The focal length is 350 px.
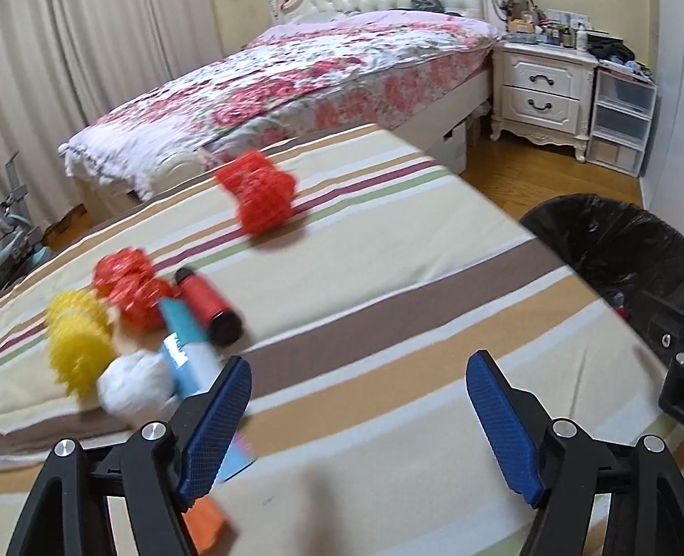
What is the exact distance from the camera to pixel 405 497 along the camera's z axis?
0.387 feet

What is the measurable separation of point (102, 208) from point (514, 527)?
1.960 meters

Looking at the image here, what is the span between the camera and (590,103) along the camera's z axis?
117.5cm

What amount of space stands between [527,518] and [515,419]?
0.234ft

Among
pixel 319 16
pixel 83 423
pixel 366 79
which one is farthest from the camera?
pixel 319 16

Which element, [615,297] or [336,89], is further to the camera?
[336,89]

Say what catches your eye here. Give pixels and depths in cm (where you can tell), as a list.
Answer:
- red crumpled wrapper [126,282]: 19.7 cm
- blue-white tube [191,350]: 17.1 cm
- red foam net [261,198]
- floral bed [297,86]: 67.1 cm
- white nightstand [541,92]: 128.4 cm
- striped tablecloth [382,299]: 19.3 cm

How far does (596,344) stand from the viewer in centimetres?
14.1

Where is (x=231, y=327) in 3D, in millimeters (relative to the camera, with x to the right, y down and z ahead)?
(-62, 28, 186)

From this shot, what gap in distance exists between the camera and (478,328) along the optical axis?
6.56 inches

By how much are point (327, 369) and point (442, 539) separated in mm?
99

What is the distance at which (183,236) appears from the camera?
0.286 meters

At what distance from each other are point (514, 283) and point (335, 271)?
0.358 feet

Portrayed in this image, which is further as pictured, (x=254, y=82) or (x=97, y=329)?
(x=254, y=82)

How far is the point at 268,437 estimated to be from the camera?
14.8 centimetres

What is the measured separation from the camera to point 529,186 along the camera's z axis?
51.17 inches

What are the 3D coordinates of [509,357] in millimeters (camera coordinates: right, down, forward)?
(81, 39, 151)

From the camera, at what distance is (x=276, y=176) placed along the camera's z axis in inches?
9.61
